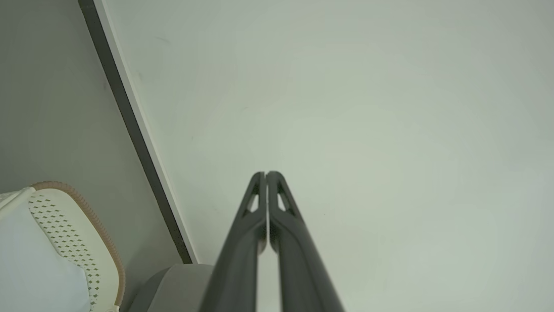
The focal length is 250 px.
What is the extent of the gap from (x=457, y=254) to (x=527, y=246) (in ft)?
0.818

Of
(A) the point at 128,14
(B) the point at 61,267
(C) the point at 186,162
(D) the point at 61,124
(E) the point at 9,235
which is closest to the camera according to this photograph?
(E) the point at 9,235

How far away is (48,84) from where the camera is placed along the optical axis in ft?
1.600

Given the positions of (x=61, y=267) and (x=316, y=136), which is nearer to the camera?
(x=61, y=267)

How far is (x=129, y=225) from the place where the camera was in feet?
2.321

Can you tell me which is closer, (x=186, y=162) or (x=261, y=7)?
(x=261, y=7)

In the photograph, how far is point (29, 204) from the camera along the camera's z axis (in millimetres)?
378

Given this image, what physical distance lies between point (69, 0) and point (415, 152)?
39.78 inches

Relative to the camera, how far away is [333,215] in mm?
872

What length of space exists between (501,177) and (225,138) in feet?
2.815

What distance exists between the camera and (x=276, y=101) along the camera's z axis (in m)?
0.693

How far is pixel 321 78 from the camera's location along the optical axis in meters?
0.663

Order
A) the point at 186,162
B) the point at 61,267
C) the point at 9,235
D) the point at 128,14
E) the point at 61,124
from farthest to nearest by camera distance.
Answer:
the point at 186,162 → the point at 128,14 → the point at 61,124 → the point at 61,267 → the point at 9,235

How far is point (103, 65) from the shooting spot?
64.7cm

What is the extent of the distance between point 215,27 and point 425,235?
96.3 cm

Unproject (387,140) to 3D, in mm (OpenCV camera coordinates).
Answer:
(322, -44, 738)

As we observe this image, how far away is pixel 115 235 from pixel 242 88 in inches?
21.26

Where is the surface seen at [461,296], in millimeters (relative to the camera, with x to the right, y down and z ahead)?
(791, 599, 1053)

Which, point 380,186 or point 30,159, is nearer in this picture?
point 30,159

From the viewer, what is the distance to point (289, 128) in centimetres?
72.8

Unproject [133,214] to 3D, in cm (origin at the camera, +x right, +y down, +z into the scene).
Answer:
(-44.3, 18.0, 73.0)

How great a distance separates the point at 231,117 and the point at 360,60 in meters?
0.378

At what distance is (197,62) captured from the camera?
64.7cm
